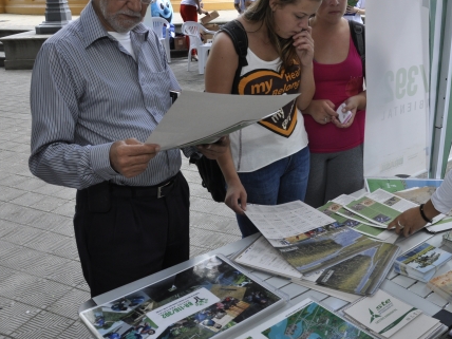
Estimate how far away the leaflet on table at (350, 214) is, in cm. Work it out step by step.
Endpoints: (330, 201), (386, 227)
True span ≈ 22.8 cm
Span in pixels = √((386 - 330)² + (227 - 201)²) = 62 px
Focal length ≈ 490 px
Distance from the camera = focal length × true span / span in pixels = 490 × 22.8 / 62 = 180.2 cm
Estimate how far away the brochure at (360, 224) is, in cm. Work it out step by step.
Endpoints: (323, 205), (394, 242)
True span ≈ 28.1 cm
Span in pixels = √((394 - 323)² + (242 - 205)²) = 80 px
Distance from the camera = focal length × true span / span in pixels = 490 × 28.1 / 80 = 172.1 cm
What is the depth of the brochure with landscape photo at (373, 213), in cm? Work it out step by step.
Endpoints: (345, 206), (400, 213)
True span ≈ 20.6 cm
Span in pixels = √((400 - 345)² + (213 - 206)²) = 55 px
Distance from the camera = focal length × true span / span in pixels = 490 × 20.6 / 55 = 183.5 cm
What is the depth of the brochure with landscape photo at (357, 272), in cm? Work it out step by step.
Endpoints: (317, 284), (398, 248)
True span ≈ 26.3 cm
Span in pixels = √((398 - 317)² + (284 - 248)²) = 89 px
Distance from the camera = focal length × true span / span in pixels = 490 × 26.3 / 89 = 144.8 cm
